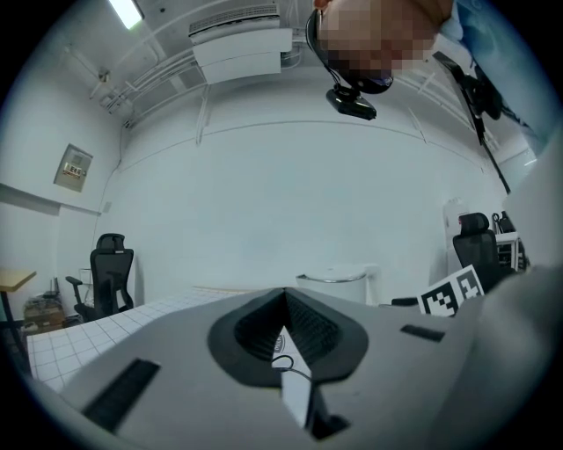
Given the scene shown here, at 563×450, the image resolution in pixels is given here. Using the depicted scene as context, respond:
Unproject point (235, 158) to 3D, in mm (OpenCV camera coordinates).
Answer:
(-380, -533, 980)

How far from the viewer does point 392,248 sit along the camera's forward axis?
829 millimetres

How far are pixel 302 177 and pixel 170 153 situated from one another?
1373mm

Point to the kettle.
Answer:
(332, 284)

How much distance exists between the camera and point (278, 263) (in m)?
0.85

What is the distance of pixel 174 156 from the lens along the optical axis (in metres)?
1.03

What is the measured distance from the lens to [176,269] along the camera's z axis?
0.87 m

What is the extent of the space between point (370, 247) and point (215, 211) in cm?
116.3

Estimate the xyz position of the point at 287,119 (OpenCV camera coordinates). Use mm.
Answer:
(46, -951, 1025)

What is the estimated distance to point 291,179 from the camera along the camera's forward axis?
0.93 meters

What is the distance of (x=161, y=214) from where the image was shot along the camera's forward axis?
37.07 inches

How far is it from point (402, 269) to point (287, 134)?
4.738ft

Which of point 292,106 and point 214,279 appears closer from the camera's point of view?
point 214,279

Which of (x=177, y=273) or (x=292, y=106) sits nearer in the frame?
(x=177, y=273)

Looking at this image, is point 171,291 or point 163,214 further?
point 163,214

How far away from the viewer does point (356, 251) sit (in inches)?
33.07

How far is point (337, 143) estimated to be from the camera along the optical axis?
3.181 ft

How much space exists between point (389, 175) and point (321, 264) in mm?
948
